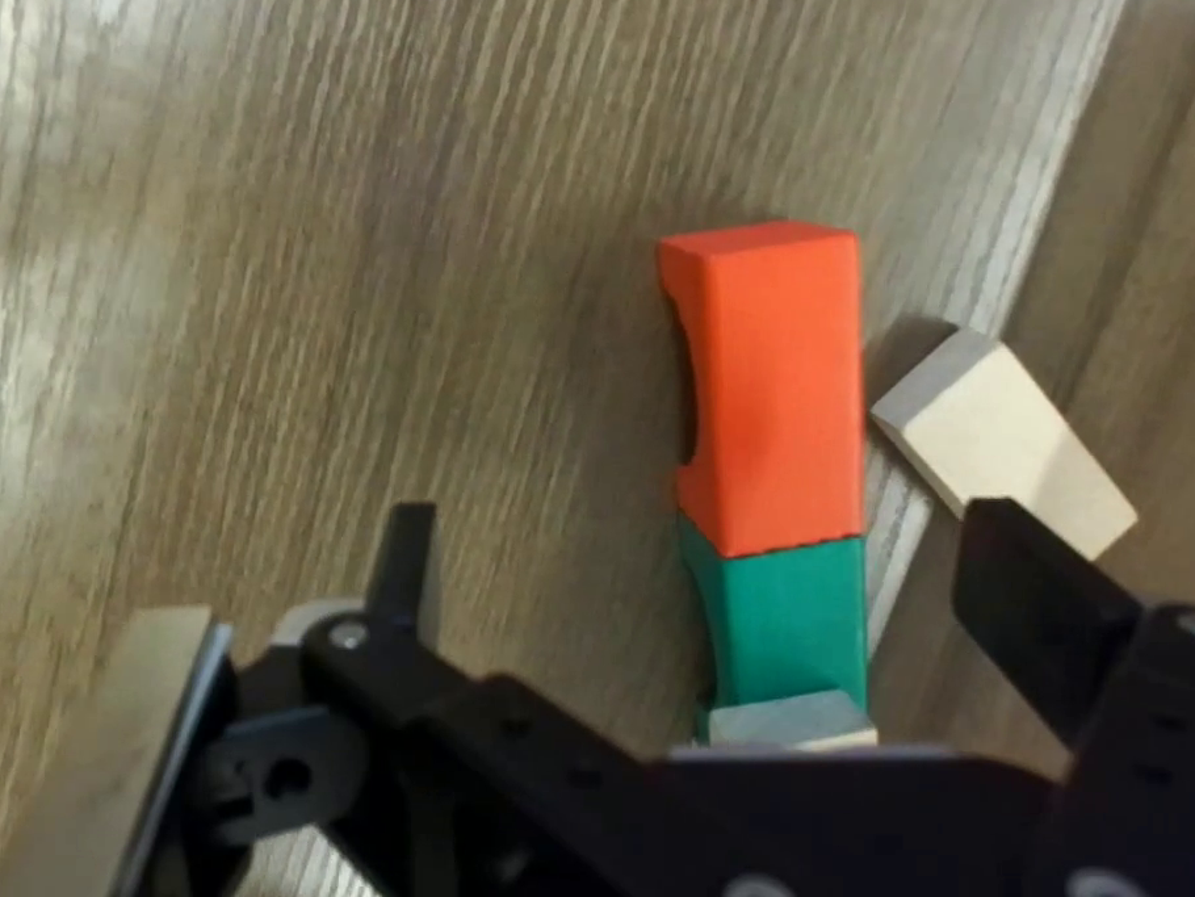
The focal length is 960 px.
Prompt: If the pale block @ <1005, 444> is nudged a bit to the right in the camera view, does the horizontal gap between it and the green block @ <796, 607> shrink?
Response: no

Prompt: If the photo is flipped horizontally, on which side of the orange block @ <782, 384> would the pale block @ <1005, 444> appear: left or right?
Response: left

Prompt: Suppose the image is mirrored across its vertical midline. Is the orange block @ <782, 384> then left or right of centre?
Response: left

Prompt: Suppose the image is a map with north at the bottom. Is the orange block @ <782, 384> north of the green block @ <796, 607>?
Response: no

